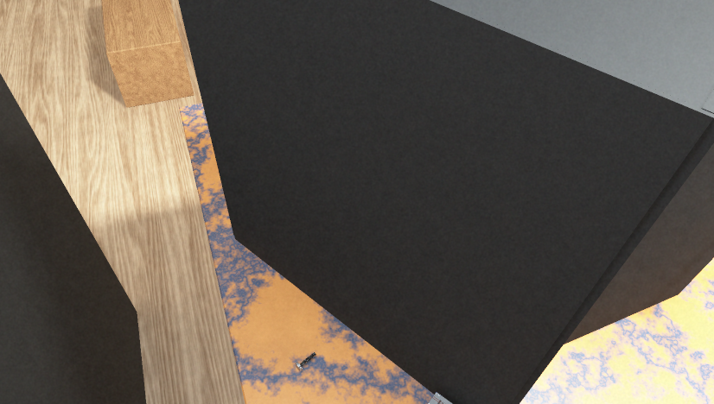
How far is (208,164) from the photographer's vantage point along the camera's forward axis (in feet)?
3.16

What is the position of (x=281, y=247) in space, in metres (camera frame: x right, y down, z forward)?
(-0.109, 0.065, 0.745)

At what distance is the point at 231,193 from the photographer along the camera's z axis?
75.1cm

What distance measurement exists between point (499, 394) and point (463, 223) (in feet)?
0.81

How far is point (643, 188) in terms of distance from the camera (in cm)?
31.9

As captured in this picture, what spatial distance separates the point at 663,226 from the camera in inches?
21.83

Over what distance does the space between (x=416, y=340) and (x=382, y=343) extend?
0.273 ft

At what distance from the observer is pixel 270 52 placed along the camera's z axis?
488 mm

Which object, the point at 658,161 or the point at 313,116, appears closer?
the point at 658,161

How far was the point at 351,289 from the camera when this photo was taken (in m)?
0.67

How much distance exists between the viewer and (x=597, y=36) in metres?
0.32

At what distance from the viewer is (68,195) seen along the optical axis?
44.68 inches

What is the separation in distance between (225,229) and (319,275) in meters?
0.23

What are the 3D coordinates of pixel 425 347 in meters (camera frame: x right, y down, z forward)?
(0.084, 0.177, 0.632)

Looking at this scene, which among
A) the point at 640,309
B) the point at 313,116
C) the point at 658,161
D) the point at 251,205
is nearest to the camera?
the point at 658,161

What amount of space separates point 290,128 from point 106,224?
1.44 metres

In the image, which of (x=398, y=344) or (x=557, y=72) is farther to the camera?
(x=398, y=344)

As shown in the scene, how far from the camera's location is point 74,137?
2023mm

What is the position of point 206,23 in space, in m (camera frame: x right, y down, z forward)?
(-0.155, -0.183, 0.532)

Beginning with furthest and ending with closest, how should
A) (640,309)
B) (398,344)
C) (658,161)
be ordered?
(640,309), (398,344), (658,161)

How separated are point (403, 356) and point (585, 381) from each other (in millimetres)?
257

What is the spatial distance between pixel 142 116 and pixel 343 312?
1.71m
